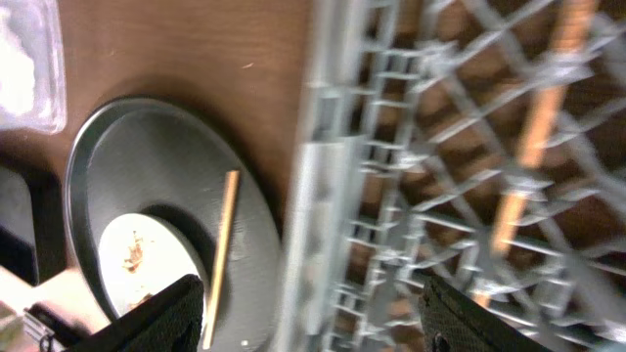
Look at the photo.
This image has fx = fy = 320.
1. Identify whichever of the spot at [66, 118] and the spot at [457, 125] lies farther from the camera.
The spot at [66, 118].
2. I'd like to know which is nearer the camera: the spot at [62, 168] or the spot at [333, 119].
The spot at [333, 119].
3. From the camera's point of view, is the spot at [83, 266] or the spot at [402, 24] farther away?
The spot at [83, 266].
4. Estimate the real-world distance between the spot at [83, 266] and the spot at [457, 125].
About 52.8 cm.
5. Distance of the spot at [584, 337] from the lens?
About 21.1 cm.
